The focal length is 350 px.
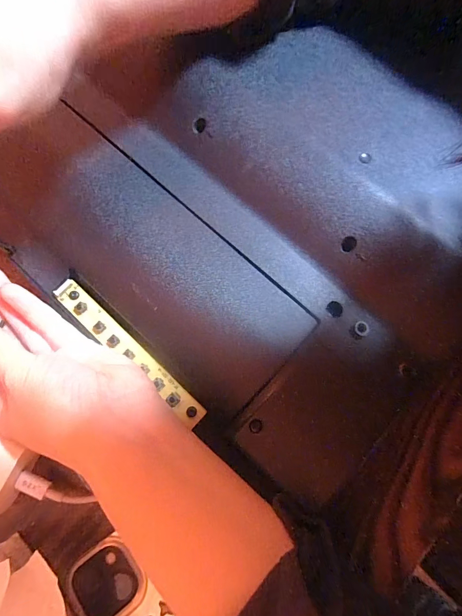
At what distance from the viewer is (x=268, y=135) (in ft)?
0.674

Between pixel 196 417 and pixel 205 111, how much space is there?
0.607 feet

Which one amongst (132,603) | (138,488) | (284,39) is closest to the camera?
(138,488)

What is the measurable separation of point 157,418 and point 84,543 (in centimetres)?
9.2

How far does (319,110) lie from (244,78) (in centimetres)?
5.1

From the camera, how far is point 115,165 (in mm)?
221

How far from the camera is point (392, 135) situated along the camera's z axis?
20.4cm

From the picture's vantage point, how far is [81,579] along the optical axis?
0.611 ft

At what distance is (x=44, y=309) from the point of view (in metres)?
0.199

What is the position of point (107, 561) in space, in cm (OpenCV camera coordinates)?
(-6.6, 13.6, 18.8)

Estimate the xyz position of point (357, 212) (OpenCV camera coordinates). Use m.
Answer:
(0.073, -0.055, 0.202)

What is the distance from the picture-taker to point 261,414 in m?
0.184

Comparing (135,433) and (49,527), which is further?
(49,527)

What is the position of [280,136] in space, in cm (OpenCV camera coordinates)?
(2.9, -10.0, 20.4)

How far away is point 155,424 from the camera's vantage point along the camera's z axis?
0.167 m

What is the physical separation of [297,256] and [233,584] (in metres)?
0.159

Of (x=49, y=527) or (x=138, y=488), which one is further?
(x=49, y=527)

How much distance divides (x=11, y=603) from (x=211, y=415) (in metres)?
0.122

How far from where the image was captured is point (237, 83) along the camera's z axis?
0.696 ft

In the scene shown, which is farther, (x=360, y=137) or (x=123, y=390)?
(x=360, y=137)

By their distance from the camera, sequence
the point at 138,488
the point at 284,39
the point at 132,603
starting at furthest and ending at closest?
the point at 284,39 → the point at 132,603 → the point at 138,488

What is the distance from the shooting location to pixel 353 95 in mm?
213
